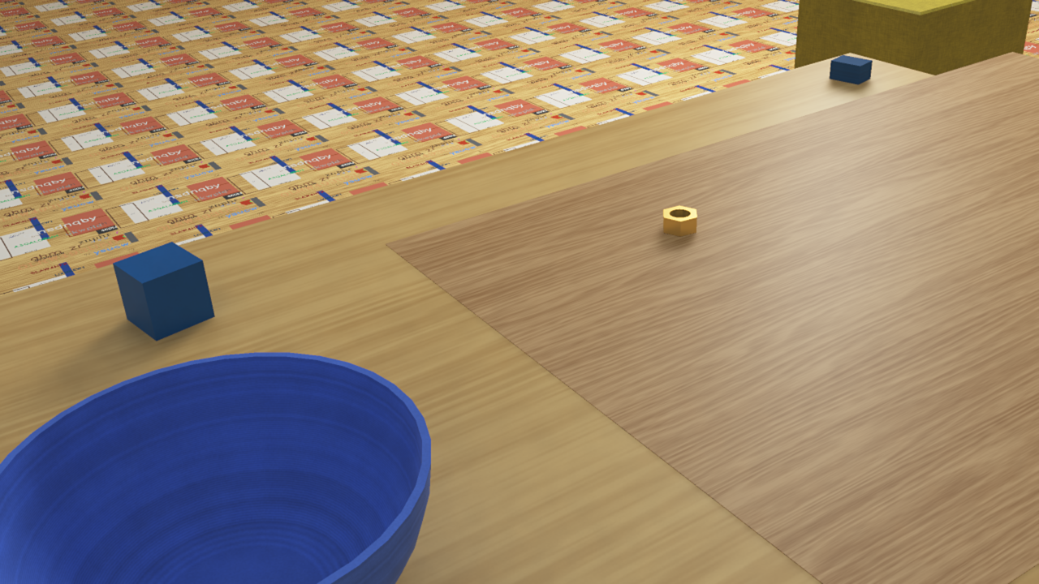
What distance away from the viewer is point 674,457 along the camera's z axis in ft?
1.470

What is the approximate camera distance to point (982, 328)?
1.721 ft

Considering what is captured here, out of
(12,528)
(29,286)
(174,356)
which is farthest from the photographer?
(29,286)

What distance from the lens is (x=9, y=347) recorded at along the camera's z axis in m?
0.557

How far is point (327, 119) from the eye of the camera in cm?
275.4

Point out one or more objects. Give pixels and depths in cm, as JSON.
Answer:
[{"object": "block", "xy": [851, 70], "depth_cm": 85.7}]

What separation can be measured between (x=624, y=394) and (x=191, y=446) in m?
0.190

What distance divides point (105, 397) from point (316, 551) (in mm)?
96

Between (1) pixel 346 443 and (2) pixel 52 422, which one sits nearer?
(2) pixel 52 422

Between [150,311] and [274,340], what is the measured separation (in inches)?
2.53

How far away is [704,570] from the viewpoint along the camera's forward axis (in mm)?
390

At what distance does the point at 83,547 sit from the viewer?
1.256 ft

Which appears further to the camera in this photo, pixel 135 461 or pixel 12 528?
pixel 135 461

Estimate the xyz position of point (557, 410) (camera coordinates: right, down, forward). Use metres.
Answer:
(0.017, 0.053, 0.482)

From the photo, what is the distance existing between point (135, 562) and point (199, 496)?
34 mm

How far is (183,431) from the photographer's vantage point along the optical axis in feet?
1.366

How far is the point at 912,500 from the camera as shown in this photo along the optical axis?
1.367ft

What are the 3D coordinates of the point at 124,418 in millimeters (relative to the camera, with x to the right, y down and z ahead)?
(-148, 47, 404)
